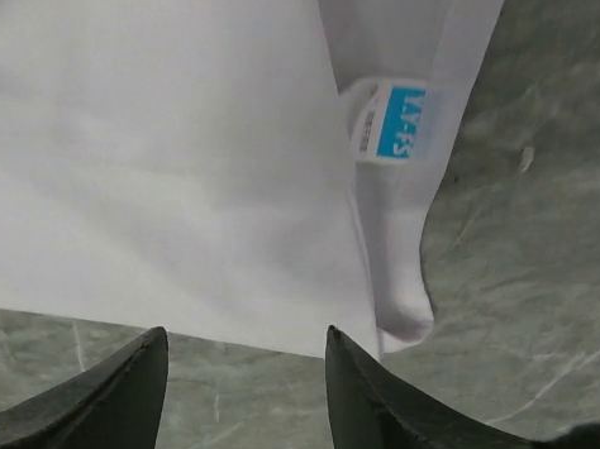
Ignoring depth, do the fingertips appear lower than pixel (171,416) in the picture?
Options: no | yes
no
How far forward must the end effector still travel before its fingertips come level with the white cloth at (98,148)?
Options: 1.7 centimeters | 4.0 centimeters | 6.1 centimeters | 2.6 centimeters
6.1 centimeters
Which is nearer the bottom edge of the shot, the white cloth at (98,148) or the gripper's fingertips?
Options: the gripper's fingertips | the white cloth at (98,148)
the gripper's fingertips
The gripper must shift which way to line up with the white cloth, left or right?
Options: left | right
left
